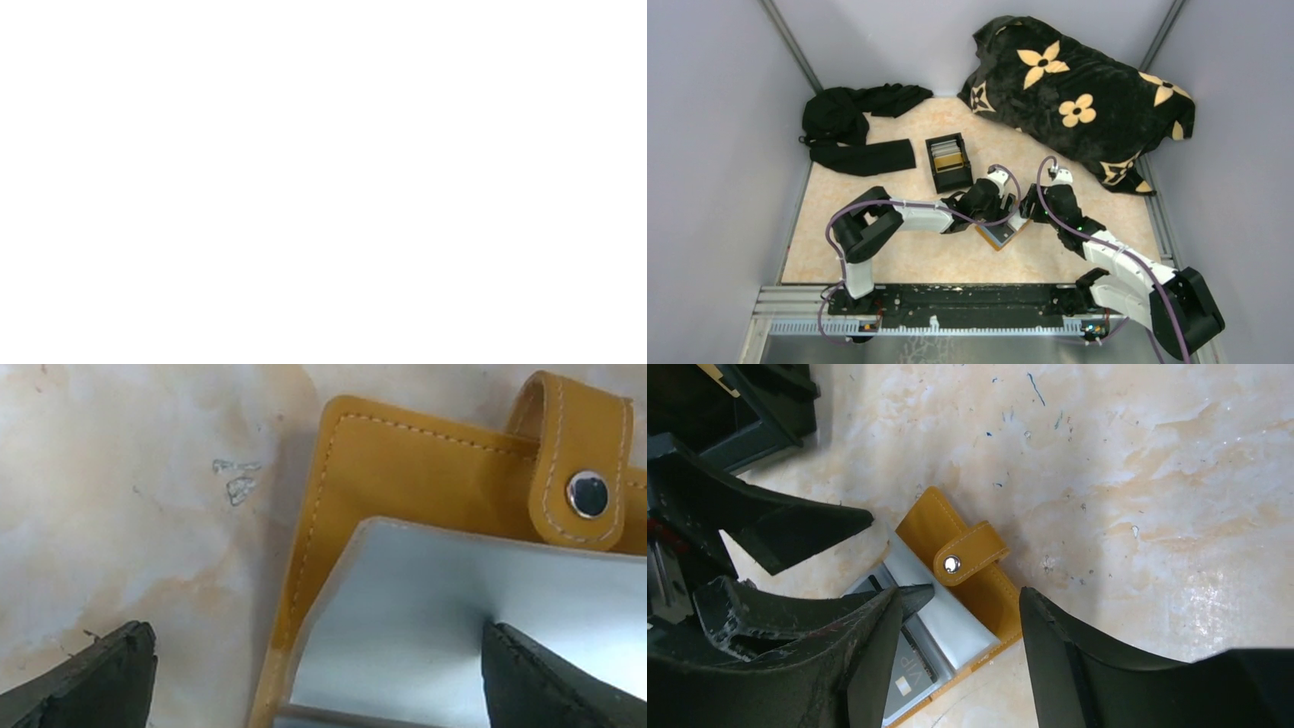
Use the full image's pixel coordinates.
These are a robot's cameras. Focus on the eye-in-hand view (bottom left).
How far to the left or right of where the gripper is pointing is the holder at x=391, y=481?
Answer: Something like 1.6 cm to the right.
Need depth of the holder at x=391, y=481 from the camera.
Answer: About 14.1 cm from the camera.
